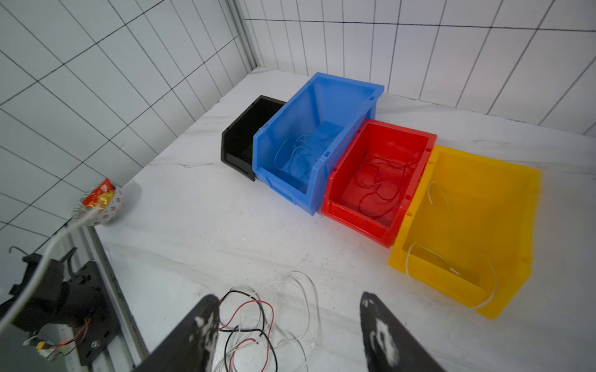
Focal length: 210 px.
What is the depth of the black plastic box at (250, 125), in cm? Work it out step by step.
True size ≈ 18.8 cm
Endpoints: (234, 168), (262, 95)
Size in the image = sqrt((262 - 234)^2 + (168 - 95)^2) = 78 px
Depth = focal length * true size / size in the image = 210 * 18.8 / 78 = 50.6 cm
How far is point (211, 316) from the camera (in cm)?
8.2
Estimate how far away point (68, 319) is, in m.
0.37
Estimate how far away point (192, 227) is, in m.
0.46
